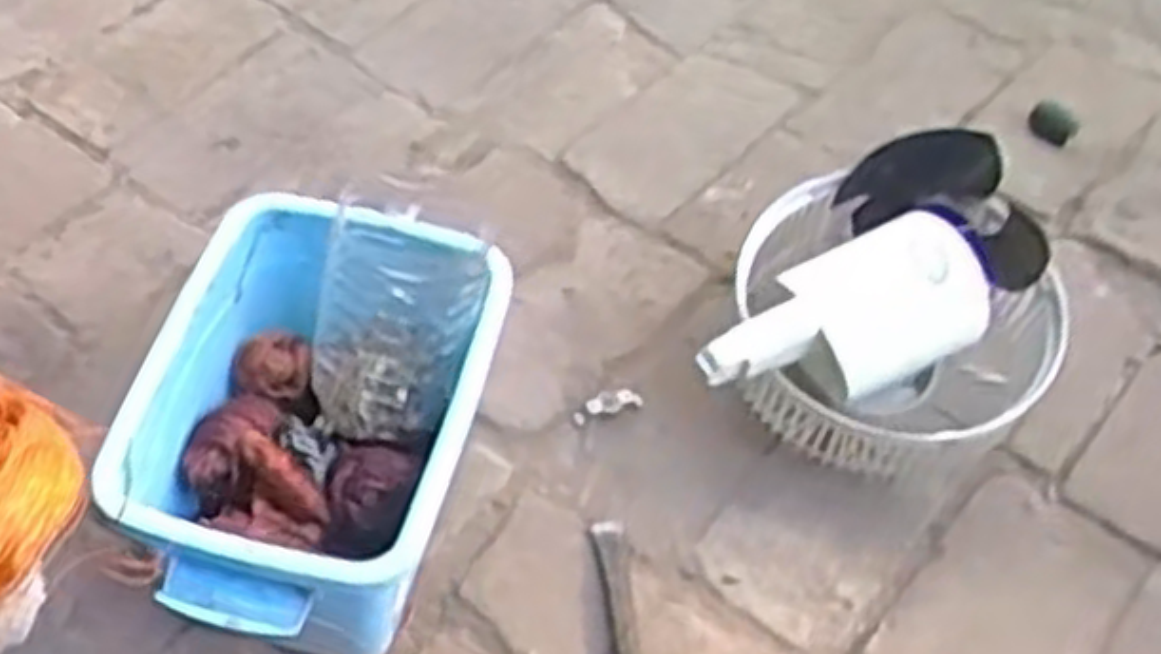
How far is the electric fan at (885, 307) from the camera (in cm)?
92.8
